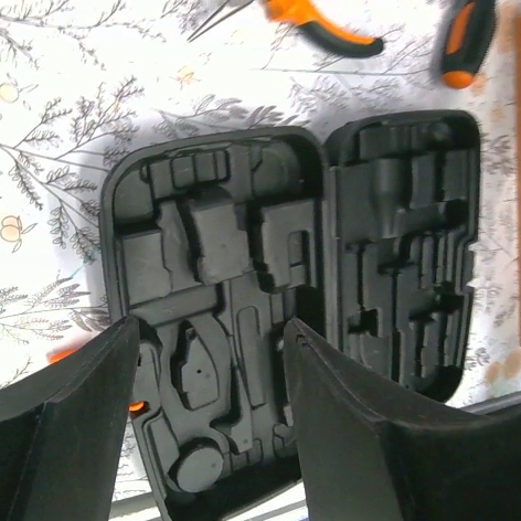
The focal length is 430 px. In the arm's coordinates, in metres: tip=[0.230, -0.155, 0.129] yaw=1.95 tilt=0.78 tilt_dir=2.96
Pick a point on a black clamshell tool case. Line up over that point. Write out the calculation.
Black clamshell tool case: pixel (237, 232)
Where the gripper would land: (133, 270)
Error right in the image ≈ 0.063 m
Error up in the image ≈ 0.016 m
Image right, in the arm's axes = (cos(yaw), sin(yaw)) = (cos(1.95), sin(1.95)) = (-0.370, 0.929)
Image up, in the arm's axes = (-sin(yaw), cos(yaw)) = (-0.929, -0.370)
Move = error right × image right + error up × image up = 0.063 × (-0.370, 0.929) + 0.016 × (-0.929, -0.370) = (-0.038, 0.053) m
Target = tip + move = (0.230, -0.155) + (-0.038, 0.053) = (0.192, -0.102) m
Distance to move = √((-0.038)² + 0.053²) = 0.065 m
Lined up to begin with (within 0.02 m)? 0.065 ≥ 0.02, so no
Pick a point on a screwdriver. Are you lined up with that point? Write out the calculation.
Screwdriver: pixel (471, 30)
Where the gripper would land: (133, 270)
Error right in the image ≈ 0.256 m
Error up in the image ≈ 0.150 m
Image right, in the arm's axes = (cos(yaw), sin(yaw)) = (cos(1.95), sin(1.95)) = (-0.370, 0.929)
Image up, in the arm's axes = (-sin(yaw), cos(yaw)) = (-0.929, -0.370)
Move = error right × image right + error up × image up = 0.256 × (-0.370, 0.929) + 0.150 × (-0.929, -0.370) = (-0.234, 0.182) m
Target = tip + move = (0.230, -0.155) + (-0.234, 0.182) = (-0.004, 0.027) m
Distance to move = √((-0.234)² + 0.182²) = 0.296 m
Lined up (within 0.02 m)? 0.296 ≥ 0.02, so no
